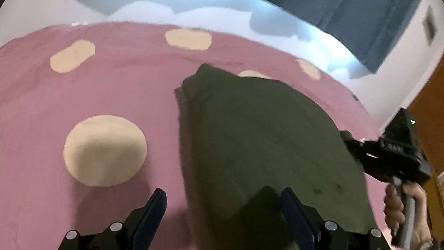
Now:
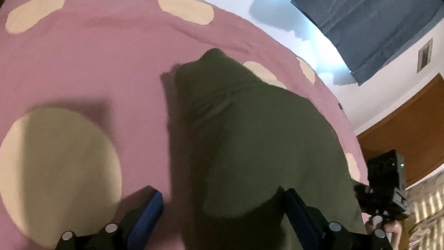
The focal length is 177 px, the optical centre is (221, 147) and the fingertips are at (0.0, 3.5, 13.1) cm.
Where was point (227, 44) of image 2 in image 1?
[222, 62]
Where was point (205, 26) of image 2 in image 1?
[205, 51]
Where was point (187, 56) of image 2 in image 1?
[189, 73]
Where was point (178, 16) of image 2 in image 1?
[182, 47]
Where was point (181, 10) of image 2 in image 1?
[184, 42]
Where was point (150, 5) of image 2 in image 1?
[159, 44]
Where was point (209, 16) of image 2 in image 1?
[208, 42]
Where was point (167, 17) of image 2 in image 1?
[173, 50]
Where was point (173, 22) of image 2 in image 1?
[178, 53]
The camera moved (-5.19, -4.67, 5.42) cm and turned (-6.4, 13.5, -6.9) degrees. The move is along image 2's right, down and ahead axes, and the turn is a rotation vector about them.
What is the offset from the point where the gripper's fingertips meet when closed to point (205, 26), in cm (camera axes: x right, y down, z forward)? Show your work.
Same point in image 1: (205, 51)
Lens distortion: large, but it mostly cancels out here
With the camera's turn undone = (205, 51) rotated by (6.4, -13.5, 6.9) degrees = (173, 14)
Shift in x = 173 − 205 = -32 px
Pixels from centre = 173 − 221 = -48 px
Depth = (focal length × move right − pixels from centre × move ahead) ÷ shift = (177 × (-5.19) − (-48) × 5.42) ÷ (-32) = (-918.63 − (-260.16)) ÷ (-32) = -658.47 ÷ (-32) = 20.6 cm
Right of the camera ≈ -2.2 cm
Down from the camera ≈ -17.1 cm
Offset = (right, down, depth) − fingertips = (-2.2, -17.1, 20.6) − (0.0, 3.5, 13.1) = (-2.2, -20.6, 7.5) cm
Would closing now pinch that exact spot? no
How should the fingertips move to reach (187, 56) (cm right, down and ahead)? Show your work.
Same point in image 1: (189, 73)
Lens distortion: large, but it mostly cancels out here
With the camera's turn undone = (189, 73) rotated by (6.4, -13.5, 6.9) degrees = (152, 36)
Shift in x = 152 − 187 = -35 px
Pixels from centre = 152 − 221 = -69 px
Depth = (focal length × move right − pixels from centre × move ahead) ÷ shift = (177 × (-5.19) − (-69) × 5.42) ÷ (-35) = (-918.63 − (-373.98)) ÷ (-35) = -544.65 ÷ (-35) = 15.6 cm
Right of the camera ≈ -3.3 cm
Down from the camera ≈ -9.0 cm
Offset = (right, down, depth) − fingertips = (-3.3, -9.0, 15.6) − (0.0, 3.5, 13.1) = (-3.3, -12.5, 2.5) cm
Would closing now pinch that exact spot? no
